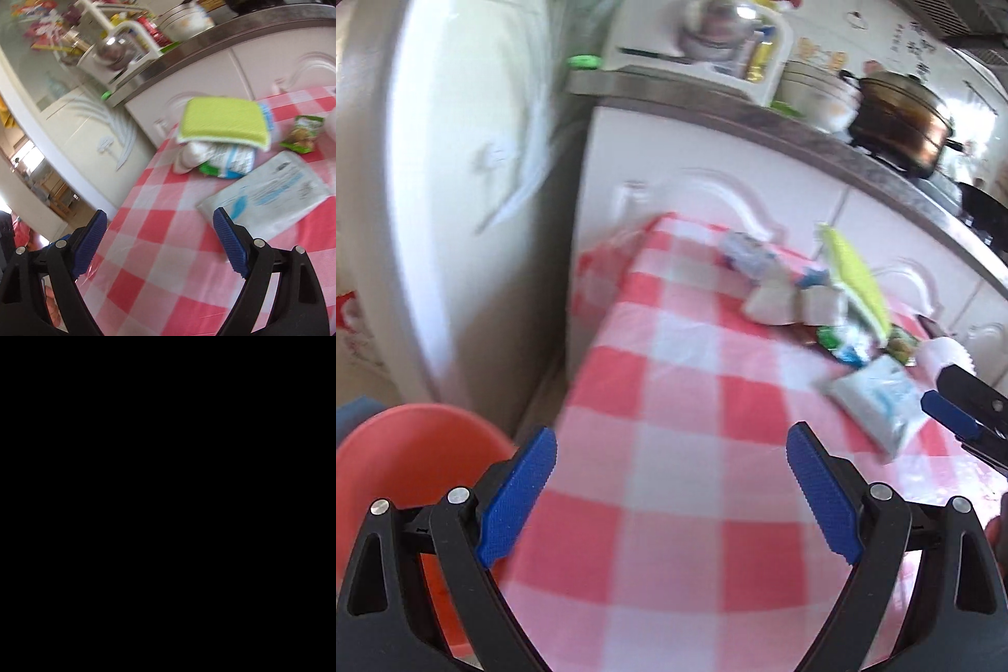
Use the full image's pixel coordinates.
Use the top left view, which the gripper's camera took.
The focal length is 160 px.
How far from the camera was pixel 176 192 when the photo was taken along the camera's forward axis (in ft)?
0.87

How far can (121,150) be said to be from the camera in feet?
2.01

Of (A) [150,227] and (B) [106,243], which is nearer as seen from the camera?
(A) [150,227]

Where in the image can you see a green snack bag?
[302,131]

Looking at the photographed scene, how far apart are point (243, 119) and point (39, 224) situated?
8.405ft

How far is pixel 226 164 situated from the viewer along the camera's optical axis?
8.01 inches

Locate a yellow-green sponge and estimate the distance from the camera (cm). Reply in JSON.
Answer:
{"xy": [224, 121], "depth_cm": 19.5}

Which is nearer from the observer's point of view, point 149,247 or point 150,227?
point 149,247

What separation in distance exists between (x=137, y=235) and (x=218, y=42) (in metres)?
0.42

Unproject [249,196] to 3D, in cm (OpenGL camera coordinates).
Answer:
(9.2, -3.2, -16.0)

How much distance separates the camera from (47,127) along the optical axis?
0.39 meters

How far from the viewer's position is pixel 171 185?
0.28 m

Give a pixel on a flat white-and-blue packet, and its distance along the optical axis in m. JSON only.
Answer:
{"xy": [265, 196], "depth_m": 0.147}

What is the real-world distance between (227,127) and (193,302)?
0.686 ft

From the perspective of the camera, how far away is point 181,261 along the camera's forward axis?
0.16m

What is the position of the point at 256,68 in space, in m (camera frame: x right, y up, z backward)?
(0.210, 0.231, -0.275)

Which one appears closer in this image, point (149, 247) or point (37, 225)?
point (149, 247)

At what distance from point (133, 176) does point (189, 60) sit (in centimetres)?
48.5

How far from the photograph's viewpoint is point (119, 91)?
1.526 feet

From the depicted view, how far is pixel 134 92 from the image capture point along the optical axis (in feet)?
1.51
